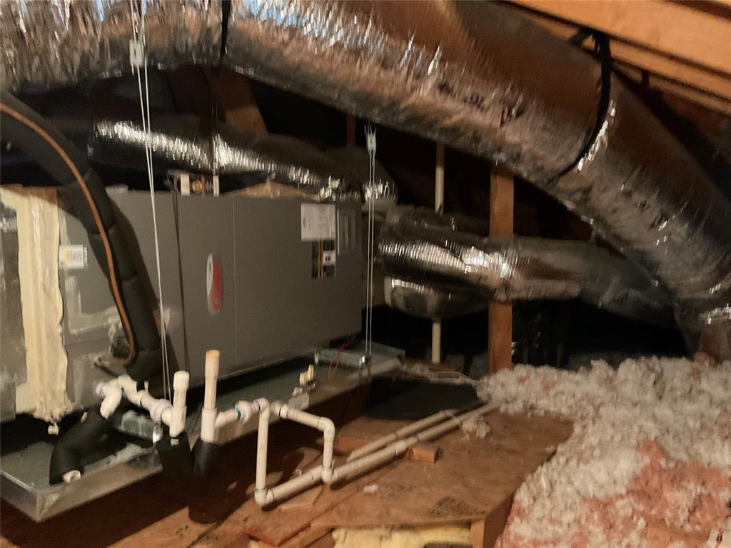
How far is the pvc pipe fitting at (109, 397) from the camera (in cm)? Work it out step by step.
Edge pixels: (107, 381), (107, 419)
Actual span ≈ 8.6 cm
Apparent span = 419 - 381 = 38 px
Focal length ≈ 610 px
Distance from the camera = focal length × actual span / apparent span = 610 × 8.6 / 38 = 138.1 cm
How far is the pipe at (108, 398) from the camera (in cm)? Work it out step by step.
Edge pixels: (107, 381), (107, 419)
Actual span ≈ 8.5 cm
Apparent span = 419 - 381 = 38 px
Distance from the camera = focal length × actual span / apparent span = 610 × 8.5 / 38 = 136.4 cm
